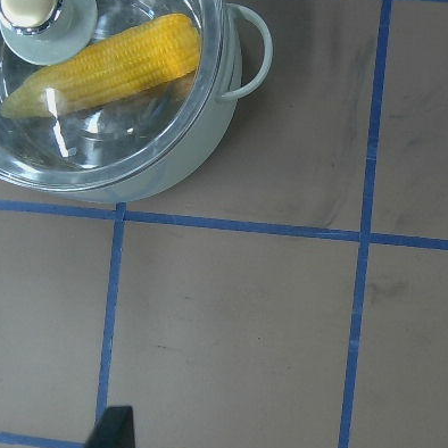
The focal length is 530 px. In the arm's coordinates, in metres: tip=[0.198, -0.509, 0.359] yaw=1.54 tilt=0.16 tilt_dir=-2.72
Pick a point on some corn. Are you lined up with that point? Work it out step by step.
Corn: pixel (154, 54)
Going straight down, the gripper lands at: (291, 295)
Error right in the image ≈ -0.107 m
Error up in the image ≈ 0.209 m
Image right, in the arm's axes = (cos(yaw), sin(yaw)) = (cos(1.54), sin(1.54)) = (0.031, 1.000)
Image up, in the arm's axes = (-sin(yaw), cos(yaw)) = (-1.000, 0.031)
Move = error right × image right + error up × image up = -0.107 × (0.031, 1.000) + 0.209 × (-1.000, 0.031) = (-0.212, -0.101) m
New position = tip + move = (0.198, -0.509) + (-0.212, -0.101) = (-0.014, -0.610) m
Length of the move = √((-0.212)² + (-0.101)²) = 0.235 m
Lined up (within 0.02 m)? 0.235 ≥ 0.02, so no
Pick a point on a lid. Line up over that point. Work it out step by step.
Lid: pixel (0, 14)
Going straight down, the gripper lands at: (291, 295)
Error right in the image ≈ -0.180 m
Error up in the image ≈ 0.201 m
Image right, in the arm's axes = (cos(yaw), sin(yaw)) = (cos(1.54), sin(1.54)) = (0.031, 1.000)
Image up, in the arm's axes = (-sin(yaw), cos(yaw)) = (-1.000, 0.031)
Move = error right × image right + error up × image up = -0.180 × (0.031, 1.000) + 0.201 × (-1.000, 0.031) = (-0.207, -0.174) m
New position = tip + move = (0.198, -0.509) + (-0.207, -0.174) = (-0.009, -0.683) m
Length of the move = √((-0.207)² + (-0.174)²) = 0.270 m
Lined up before moving (within 0.02 m)? 0.270 ≥ 0.02, so no
